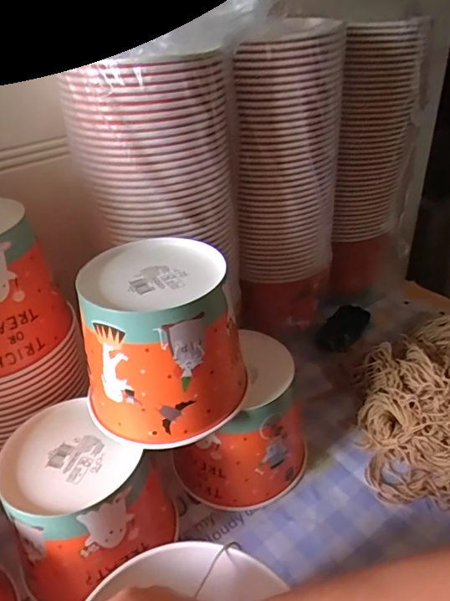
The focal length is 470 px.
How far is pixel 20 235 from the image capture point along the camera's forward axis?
0.456 meters

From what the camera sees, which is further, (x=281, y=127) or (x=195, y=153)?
(x=281, y=127)

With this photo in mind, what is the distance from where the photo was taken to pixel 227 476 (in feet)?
1.645

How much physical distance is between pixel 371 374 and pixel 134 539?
13.64 inches

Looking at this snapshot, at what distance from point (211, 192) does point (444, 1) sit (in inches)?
30.24

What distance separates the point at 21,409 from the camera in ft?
1.639

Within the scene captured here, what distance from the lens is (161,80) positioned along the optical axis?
16.64 inches

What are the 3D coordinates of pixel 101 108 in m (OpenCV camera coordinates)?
(-0.111, -0.173, 0.427)

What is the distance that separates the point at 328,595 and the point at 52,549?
0.248m

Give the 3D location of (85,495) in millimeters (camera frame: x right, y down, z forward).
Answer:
(-118, 165, 400)

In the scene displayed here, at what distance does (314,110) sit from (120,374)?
0.358 meters

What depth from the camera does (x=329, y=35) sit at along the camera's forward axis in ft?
1.628

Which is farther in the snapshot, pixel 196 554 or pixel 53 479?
pixel 53 479

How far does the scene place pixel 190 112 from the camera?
447mm

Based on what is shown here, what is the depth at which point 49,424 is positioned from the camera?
467mm

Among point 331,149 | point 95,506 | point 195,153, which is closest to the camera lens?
point 95,506

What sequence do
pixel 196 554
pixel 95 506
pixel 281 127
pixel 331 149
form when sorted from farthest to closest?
pixel 331 149
pixel 281 127
pixel 95 506
pixel 196 554

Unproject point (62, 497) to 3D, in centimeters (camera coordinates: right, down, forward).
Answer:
(-13.8, 16.7, 40.1)

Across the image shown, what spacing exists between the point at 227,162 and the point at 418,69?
31.8 cm

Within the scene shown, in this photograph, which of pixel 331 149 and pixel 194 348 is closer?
pixel 194 348

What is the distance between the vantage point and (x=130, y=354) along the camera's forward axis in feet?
1.263

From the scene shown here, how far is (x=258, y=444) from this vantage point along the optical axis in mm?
483

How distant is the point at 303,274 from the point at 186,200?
22.3 centimetres
